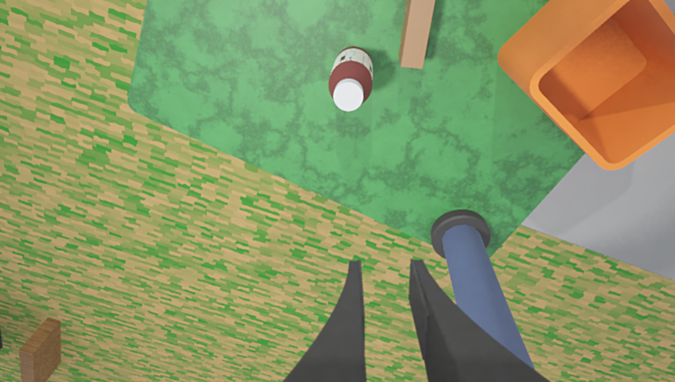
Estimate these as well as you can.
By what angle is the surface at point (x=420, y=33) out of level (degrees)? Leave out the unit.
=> 0
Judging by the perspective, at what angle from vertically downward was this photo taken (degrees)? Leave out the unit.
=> 31
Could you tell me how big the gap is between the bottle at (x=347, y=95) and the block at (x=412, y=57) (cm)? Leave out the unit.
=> 3
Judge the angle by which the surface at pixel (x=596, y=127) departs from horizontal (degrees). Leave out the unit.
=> 90
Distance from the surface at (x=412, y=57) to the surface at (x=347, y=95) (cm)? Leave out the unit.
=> 10
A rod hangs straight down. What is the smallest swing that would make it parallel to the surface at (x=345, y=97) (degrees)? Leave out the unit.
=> 90
